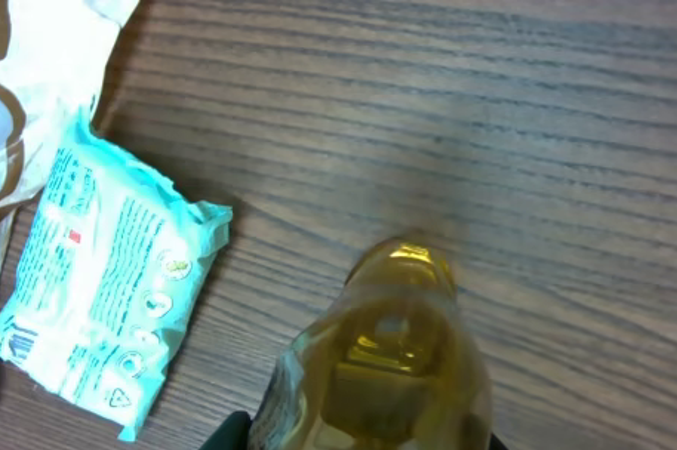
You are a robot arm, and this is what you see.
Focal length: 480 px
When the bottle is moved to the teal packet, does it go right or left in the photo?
left
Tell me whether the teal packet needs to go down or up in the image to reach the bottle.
down
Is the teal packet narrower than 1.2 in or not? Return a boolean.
false
